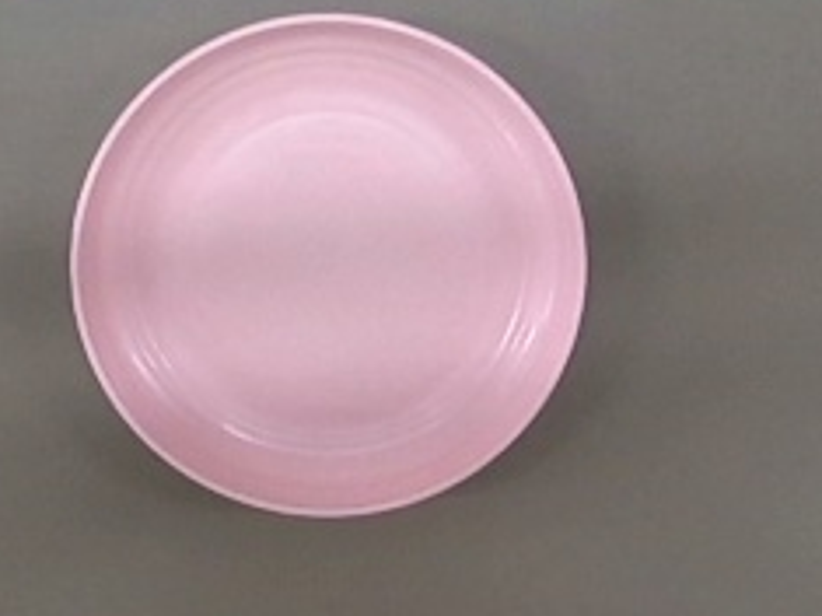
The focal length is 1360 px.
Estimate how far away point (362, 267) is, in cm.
54.6
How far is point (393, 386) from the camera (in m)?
0.553
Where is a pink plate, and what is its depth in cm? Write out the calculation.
Pixel: (334, 225)
Edge pixels: (148, 85), (504, 442)
Span in pixels = √((504 − 148)² + (442 − 85)²) = 504 px
Physical span ≈ 19.6 cm
Distance from the camera = focal length × physical span / span in pixels = 1360 × 19.6 / 504 = 52.9 cm
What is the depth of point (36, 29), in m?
0.532
